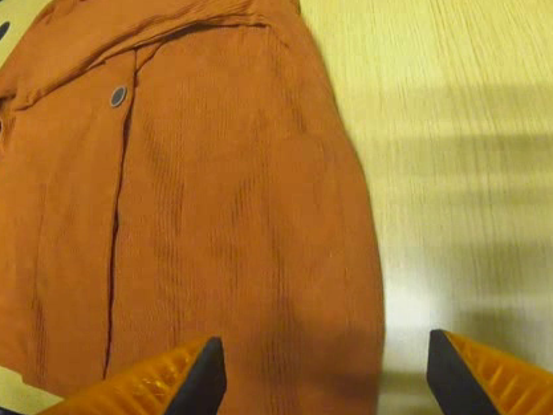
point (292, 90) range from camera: 286 mm.
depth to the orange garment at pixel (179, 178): 305 mm.
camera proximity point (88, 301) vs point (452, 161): Point (452, 161).
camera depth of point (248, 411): 236 mm.
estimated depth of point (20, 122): 436 mm.
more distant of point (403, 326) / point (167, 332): Point (167, 332).
